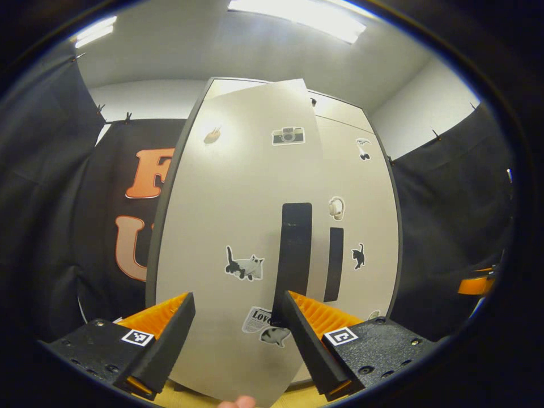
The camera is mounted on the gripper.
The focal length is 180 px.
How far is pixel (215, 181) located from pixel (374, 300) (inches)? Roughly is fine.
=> ~15 in
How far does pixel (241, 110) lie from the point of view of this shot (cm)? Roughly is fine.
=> ~31 cm
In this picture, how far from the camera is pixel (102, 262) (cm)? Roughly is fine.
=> ~47 cm
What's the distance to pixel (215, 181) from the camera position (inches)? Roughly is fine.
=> ~10 in
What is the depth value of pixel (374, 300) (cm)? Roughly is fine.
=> ~27 cm
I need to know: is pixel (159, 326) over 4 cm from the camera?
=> yes
